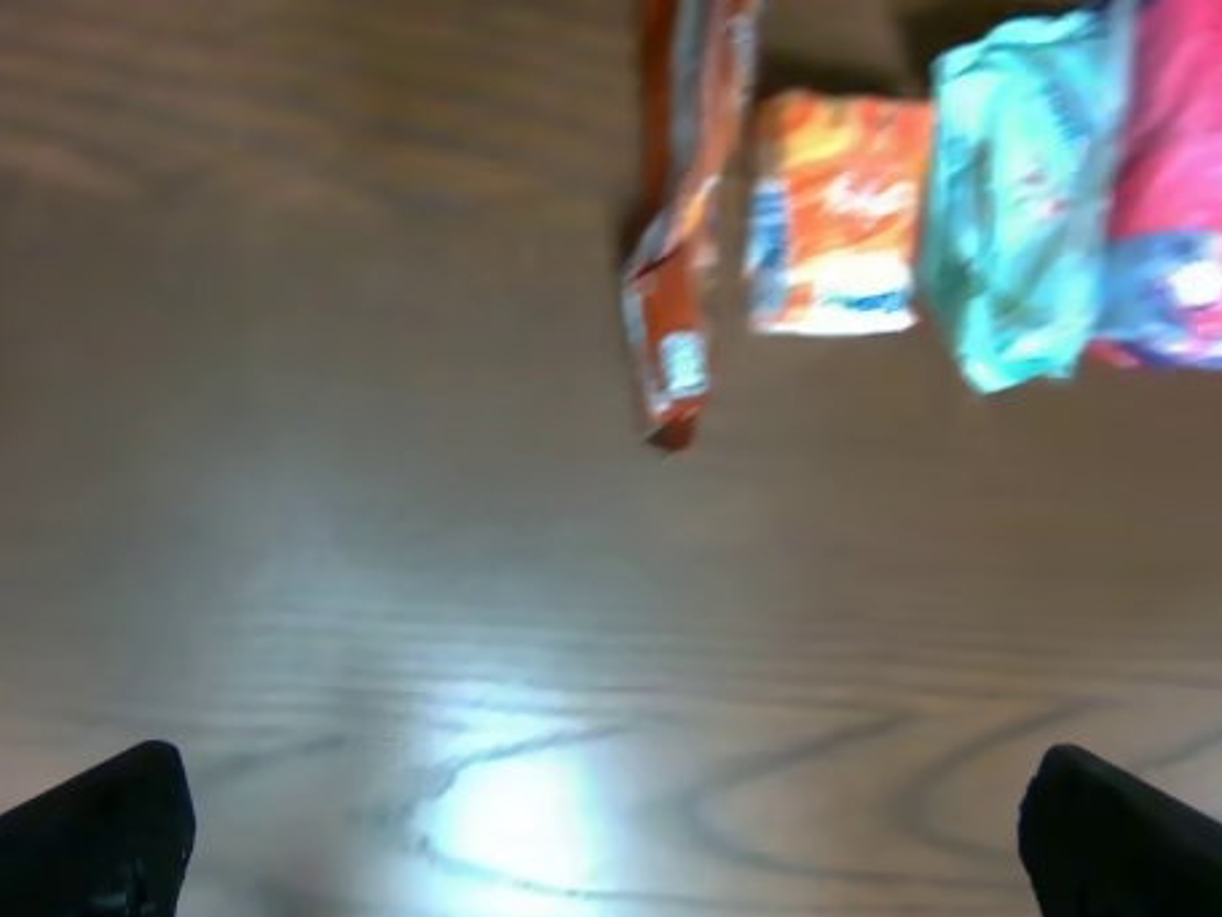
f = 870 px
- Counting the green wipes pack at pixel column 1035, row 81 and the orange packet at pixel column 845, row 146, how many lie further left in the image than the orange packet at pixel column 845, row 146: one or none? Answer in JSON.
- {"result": "none"}
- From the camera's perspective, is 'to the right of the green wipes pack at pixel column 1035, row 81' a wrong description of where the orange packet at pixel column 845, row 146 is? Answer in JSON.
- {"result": "yes"}
